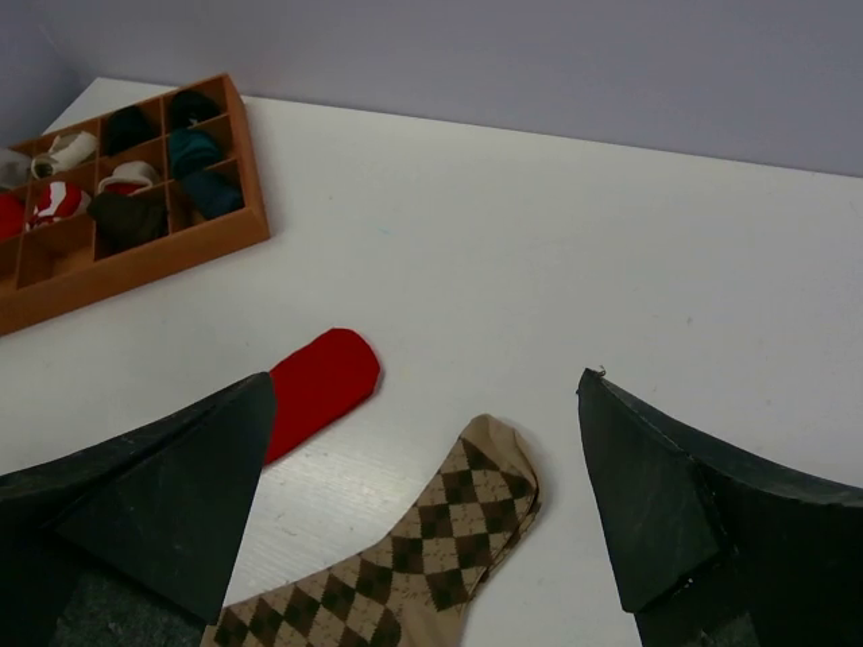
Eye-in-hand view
How much left-right adjustment before the fingers are lined up with the red sock at 321,380? left by 10.5cm
How far off are the gripper fingertips from the argyle sock at 402,593? 29.1cm
